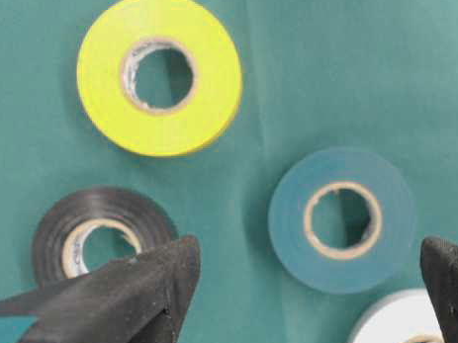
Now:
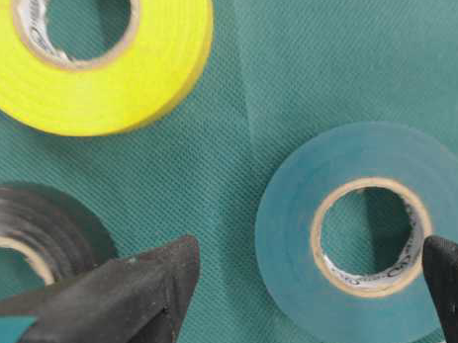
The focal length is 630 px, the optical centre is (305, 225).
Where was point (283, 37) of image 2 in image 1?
[286, 93]
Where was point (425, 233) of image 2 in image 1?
[378, 218]
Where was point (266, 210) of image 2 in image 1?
[275, 204]
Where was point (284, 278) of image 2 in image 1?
[287, 248]
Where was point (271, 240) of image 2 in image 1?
[279, 224]
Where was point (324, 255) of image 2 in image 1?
[313, 233]
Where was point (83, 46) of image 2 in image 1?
[159, 100]
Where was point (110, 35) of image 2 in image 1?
[177, 93]
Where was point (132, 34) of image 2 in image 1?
[193, 92]
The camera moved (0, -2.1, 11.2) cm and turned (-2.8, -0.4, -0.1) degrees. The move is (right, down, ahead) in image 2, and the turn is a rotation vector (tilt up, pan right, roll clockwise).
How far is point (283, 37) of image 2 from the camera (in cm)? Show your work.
In image 1: (286, 93)
Lens distortion: small
Corrected for the turn = (286, 93) rotated by (2.8, 0.4, 0.1) degrees = (290, 61)
Disparity in y = 61 - 37 = 24 px
Pixels from centre = 61 - 225 = -164 px
Depth = (focal length * move down - pixels from centre * move ahead) / disparity = (630 * (-2.1) - (-164) * 11.2) / 24 = (-1323 - (-1836.8)) / 24 = 513.8 / 24 = 21.4 cm
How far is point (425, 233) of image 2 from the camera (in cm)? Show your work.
In image 1: (378, 218)
Lens distortion: small
Corrected for the turn = (378, 218) rotated by (2.8, 0.4, 0.1) degrees = (383, 187)
Disparity in y = 187 - 233 = -46 px
Pixels from centre = 187 - 225 = -38 px
Depth = (focal length * move down - pixels from centre * move ahead) / disparity = (630 * (-2.1) - (-38) * 11.2) / (-46) = (-1323 - (-425.6)) / (-46) = -897.4 / (-46) = 19.5 cm
